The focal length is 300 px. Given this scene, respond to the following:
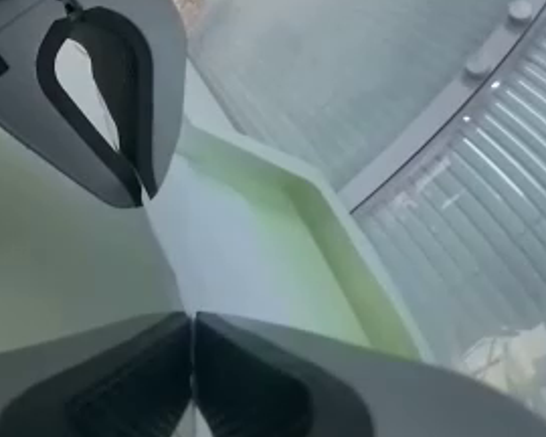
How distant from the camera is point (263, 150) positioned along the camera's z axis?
0.313 metres

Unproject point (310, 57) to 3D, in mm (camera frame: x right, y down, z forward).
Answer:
(76, -278, 501)

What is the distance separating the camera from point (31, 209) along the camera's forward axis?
0.465 ft

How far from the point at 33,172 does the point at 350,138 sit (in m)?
0.405

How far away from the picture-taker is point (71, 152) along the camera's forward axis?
0.315 ft

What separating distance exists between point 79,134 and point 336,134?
41.3 cm

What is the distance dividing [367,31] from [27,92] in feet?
1.654

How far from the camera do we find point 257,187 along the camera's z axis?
0.331 m

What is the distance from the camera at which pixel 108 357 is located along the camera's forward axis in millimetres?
70

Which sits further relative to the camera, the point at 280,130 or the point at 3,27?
the point at 280,130

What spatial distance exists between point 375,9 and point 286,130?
0.251 metres

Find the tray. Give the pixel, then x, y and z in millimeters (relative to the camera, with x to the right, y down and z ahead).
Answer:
(354,249), at (83, 32, 320)

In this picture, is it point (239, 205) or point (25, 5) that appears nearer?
point (25, 5)

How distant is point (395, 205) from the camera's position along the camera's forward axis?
1.274 feet

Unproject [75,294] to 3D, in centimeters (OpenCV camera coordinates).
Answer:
(-10.0, 4.3, 13.8)

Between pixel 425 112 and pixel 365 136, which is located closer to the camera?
pixel 425 112

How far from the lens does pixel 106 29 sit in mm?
95

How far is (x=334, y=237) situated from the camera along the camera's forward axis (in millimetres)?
337
